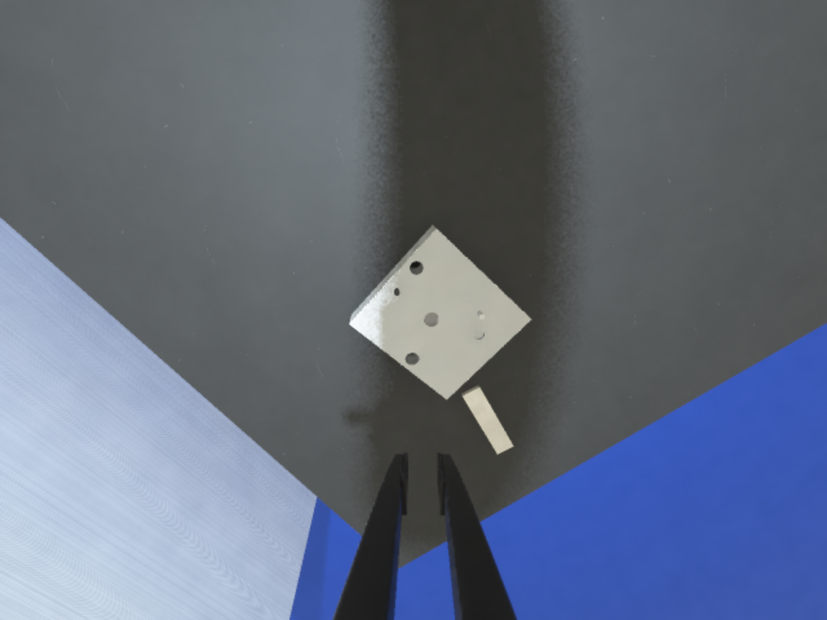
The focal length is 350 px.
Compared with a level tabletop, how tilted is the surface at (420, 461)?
0 deg
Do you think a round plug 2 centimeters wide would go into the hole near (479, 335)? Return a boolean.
False
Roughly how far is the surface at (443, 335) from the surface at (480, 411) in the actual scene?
13 centimeters
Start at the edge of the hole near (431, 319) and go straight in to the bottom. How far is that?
1 centimeter
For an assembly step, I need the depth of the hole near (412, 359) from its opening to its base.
2 centimeters
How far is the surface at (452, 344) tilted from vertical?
90 deg
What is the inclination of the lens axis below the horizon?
70 deg
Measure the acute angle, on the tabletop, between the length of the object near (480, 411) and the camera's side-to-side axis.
61 deg
